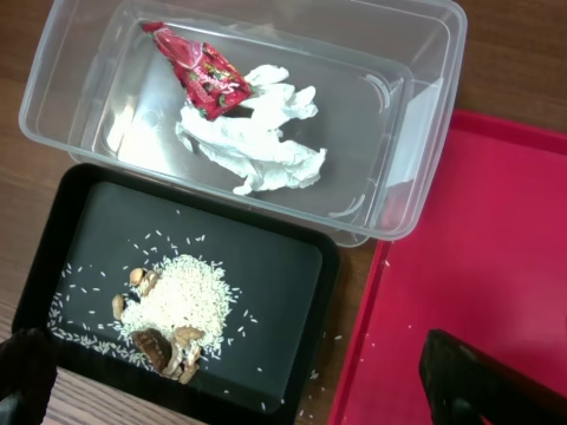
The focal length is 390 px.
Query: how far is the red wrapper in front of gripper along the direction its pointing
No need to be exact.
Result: 31 centimeters
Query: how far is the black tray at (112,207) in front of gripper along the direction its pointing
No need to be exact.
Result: 28 centimeters
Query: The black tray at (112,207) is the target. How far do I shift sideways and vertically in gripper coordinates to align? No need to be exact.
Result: 13 centimeters left; 9 centimeters down
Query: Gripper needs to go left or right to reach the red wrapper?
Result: left
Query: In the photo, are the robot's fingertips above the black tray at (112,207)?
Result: no
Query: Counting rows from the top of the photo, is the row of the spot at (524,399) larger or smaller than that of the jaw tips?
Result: larger
